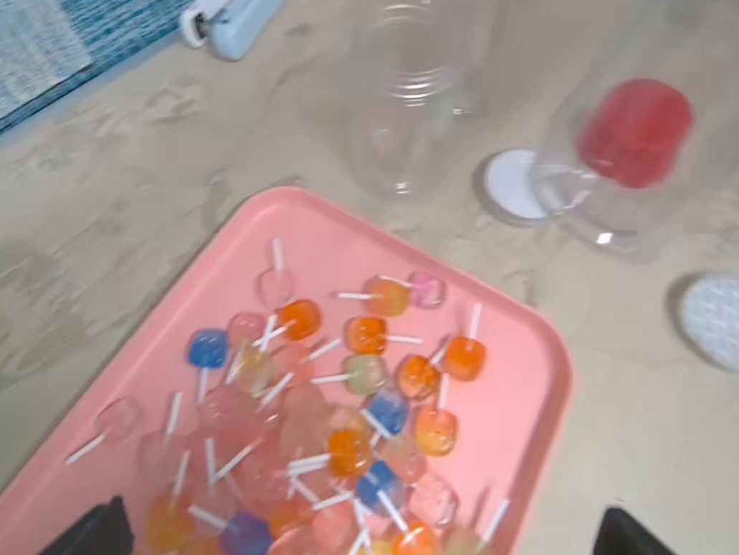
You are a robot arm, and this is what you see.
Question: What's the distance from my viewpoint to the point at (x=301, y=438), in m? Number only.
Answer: 0.248

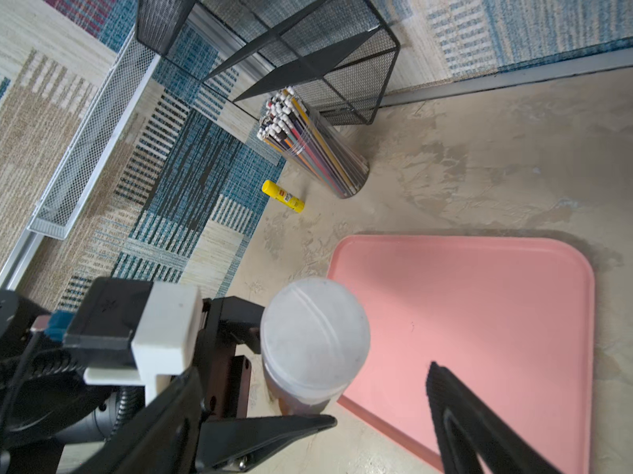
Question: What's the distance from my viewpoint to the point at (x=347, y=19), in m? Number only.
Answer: 0.413

